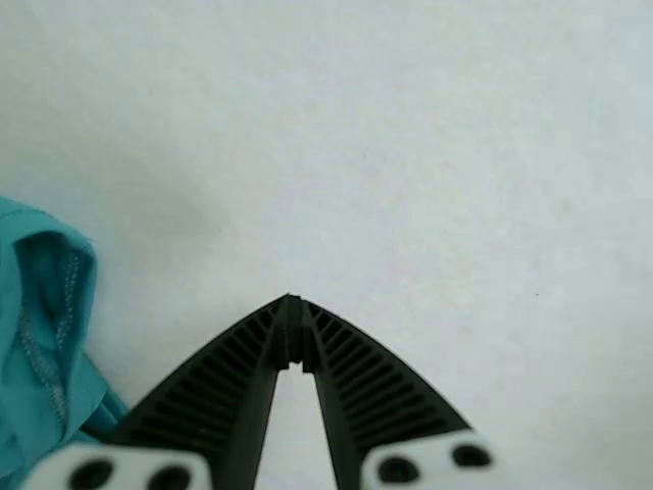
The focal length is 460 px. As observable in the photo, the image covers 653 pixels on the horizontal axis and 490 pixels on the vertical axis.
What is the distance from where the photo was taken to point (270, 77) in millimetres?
143

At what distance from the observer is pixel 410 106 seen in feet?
0.48

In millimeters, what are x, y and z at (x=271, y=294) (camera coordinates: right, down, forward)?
(-20, 19, 172)

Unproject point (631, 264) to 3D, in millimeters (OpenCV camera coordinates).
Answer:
(111, 8, 168)

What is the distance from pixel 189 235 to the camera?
16.4 centimetres

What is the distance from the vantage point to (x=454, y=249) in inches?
6.52

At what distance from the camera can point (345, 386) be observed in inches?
3.68

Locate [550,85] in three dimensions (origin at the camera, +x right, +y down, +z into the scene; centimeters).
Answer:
(7.0, -4.9, 14.4)

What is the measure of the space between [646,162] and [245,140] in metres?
0.13

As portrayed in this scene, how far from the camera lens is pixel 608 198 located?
0.16m

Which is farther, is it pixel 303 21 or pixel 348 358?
pixel 303 21

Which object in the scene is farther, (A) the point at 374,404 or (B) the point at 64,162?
(B) the point at 64,162

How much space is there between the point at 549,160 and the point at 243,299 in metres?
0.12

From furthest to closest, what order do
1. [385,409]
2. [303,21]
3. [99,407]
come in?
[99,407], [303,21], [385,409]

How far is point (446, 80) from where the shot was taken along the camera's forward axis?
14.4 cm

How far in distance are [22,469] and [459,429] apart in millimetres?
168

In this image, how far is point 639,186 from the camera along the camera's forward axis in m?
0.16

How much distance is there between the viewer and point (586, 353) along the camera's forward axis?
18.3 cm

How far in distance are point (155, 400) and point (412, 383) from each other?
0.05 metres

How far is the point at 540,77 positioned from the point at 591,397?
5.20 inches

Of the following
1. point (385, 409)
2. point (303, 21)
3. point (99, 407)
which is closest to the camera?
point (385, 409)

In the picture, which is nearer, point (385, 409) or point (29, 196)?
point (385, 409)
